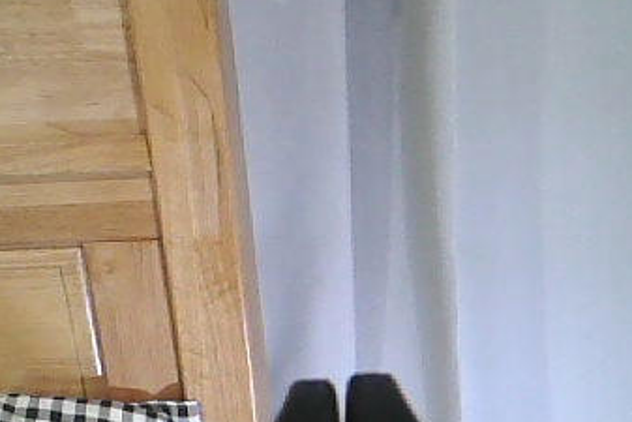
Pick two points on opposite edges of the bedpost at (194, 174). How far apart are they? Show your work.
Physical size ~ 6.9 cm
Edge pixels: (153, 179), (242, 169)
Apparent size = sqrt((242 - 153)**2 + (179 - 169)**2) = 90 px
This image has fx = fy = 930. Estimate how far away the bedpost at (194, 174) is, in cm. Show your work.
Depth = focal length * physical size / apparent size = 930 * 6.9 / 90 = 71.3 cm
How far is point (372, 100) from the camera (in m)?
0.831
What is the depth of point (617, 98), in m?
0.788
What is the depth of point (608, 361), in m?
0.847
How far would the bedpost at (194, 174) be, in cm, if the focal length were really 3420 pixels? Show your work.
Depth = focal length * physical size / apparent size = 3420 * 6.9 / 90 = 262.2 cm
